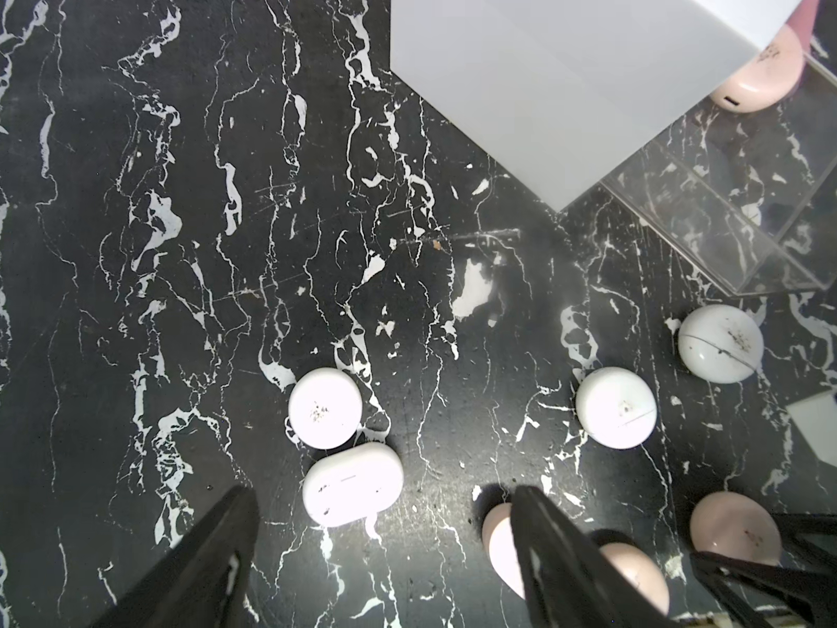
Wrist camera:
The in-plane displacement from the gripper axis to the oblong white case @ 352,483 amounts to 2 centimetres left and 11 centimetres down.
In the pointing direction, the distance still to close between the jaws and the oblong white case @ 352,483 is 9 centimetres.
